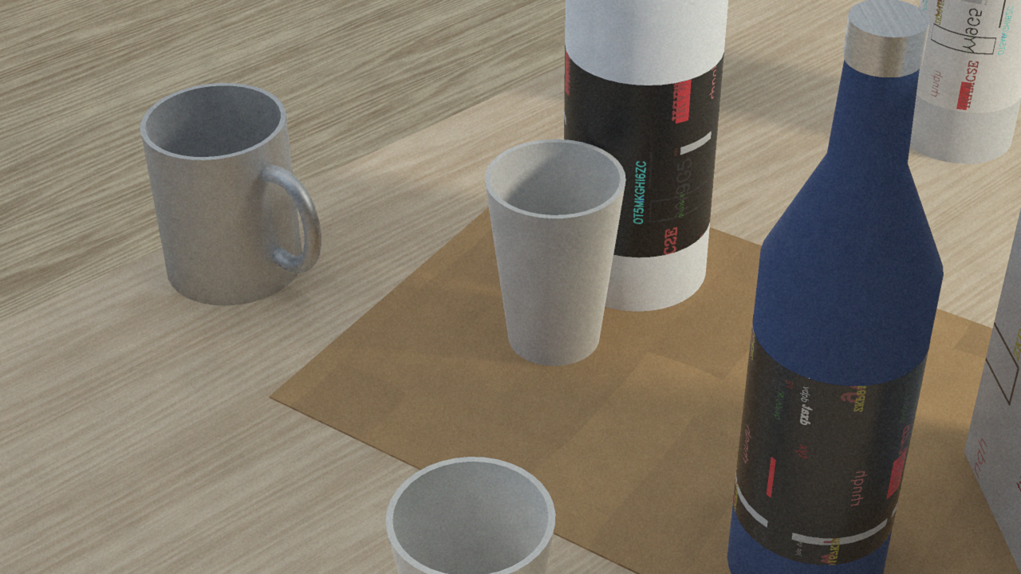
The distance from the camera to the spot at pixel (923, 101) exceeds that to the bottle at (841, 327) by 0.408 m.
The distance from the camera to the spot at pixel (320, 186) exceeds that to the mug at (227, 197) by 0.145 m.
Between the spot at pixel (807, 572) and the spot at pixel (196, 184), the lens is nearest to the spot at pixel (807, 572).
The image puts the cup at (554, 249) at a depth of 0.827 m.
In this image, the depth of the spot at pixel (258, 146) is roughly 0.884 m.
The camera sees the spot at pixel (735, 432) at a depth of 0.845 m.
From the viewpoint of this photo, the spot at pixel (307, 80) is 2.368 m away.
